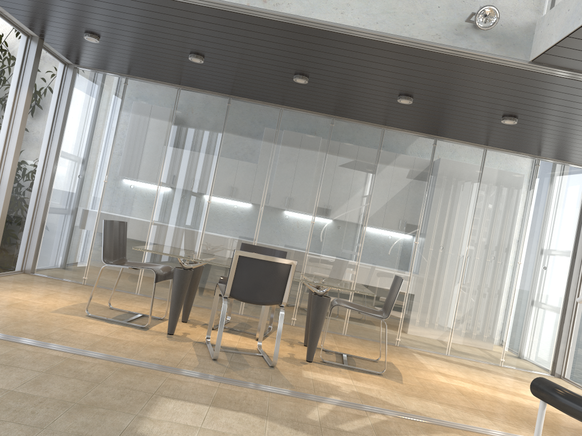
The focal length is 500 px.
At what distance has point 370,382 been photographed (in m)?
4.36

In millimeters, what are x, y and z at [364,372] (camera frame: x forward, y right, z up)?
(4675, 683, -1436)

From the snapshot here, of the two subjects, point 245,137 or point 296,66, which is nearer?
point 296,66

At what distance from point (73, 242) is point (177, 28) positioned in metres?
3.28

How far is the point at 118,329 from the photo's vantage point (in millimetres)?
4486

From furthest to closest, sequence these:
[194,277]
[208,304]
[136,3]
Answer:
[208,304] → [194,277] → [136,3]

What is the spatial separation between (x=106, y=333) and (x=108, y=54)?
3120 millimetres

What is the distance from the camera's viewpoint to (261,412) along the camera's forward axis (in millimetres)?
3162

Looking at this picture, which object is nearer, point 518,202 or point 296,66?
point 296,66

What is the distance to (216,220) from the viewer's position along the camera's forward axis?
6.35 m

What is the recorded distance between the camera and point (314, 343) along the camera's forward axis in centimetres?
464

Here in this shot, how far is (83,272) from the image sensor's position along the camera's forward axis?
6306 millimetres

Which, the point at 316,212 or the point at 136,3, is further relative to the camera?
the point at 316,212

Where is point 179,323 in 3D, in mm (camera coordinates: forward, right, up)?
(5212, -1155, -1090)

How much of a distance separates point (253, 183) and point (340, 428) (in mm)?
3779

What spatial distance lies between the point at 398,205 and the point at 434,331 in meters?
1.66

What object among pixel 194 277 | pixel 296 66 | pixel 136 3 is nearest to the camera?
pixel 136 3

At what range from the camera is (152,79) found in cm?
634

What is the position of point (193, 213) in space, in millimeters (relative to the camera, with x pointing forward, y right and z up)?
(6351, -1228, 54)

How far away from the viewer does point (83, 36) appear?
5.11 meters

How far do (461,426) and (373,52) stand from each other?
2925 mm

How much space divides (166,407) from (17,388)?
32.4 inches

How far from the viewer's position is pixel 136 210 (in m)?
6.37
